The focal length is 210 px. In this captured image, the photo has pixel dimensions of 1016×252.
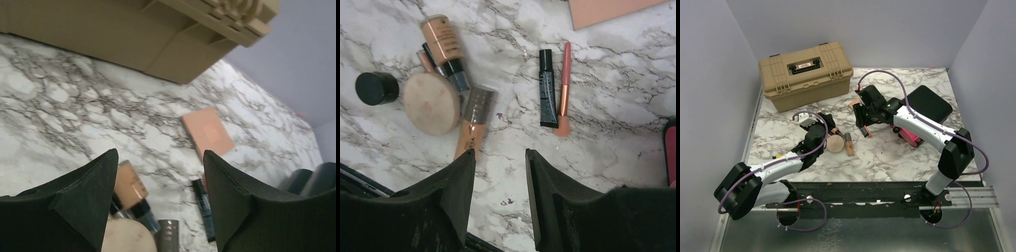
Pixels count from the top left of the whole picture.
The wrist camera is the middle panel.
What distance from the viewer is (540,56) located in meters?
0.249

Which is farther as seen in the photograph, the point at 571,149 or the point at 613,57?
the point at 571,149

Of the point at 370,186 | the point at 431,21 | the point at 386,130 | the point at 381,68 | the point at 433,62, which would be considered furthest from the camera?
the point at 370,186

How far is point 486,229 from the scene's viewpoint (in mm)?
342

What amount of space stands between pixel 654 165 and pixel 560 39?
0.207 m

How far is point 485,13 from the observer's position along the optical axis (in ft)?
0.852

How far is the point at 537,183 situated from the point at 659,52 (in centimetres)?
24.1

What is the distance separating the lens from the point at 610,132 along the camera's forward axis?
270 mm

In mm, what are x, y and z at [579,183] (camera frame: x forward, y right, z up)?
(85, 29, -23)

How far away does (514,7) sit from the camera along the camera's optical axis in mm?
253

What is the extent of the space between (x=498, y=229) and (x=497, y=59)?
26.8 centimetres

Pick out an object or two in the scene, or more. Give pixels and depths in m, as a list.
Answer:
- foundation bottle (444, 44): 0.244 m
- slim black tube (548, 88): 0.252 m
- flat square compact (608, 10): 0.227 m
- copper lipstick tube (474, 123): 0.268 m
- tiny black jar (377, 88): 0.276 m
- round peach compact (431, 103): 0.276 m

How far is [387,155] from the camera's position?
338mm

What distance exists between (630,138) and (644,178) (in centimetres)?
6.1

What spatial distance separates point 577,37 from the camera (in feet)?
0.818

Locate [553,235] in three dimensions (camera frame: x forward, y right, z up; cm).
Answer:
(7.0, 1.5, -3.7)

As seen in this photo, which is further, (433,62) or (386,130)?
(386,130)

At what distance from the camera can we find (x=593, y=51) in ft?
0.820
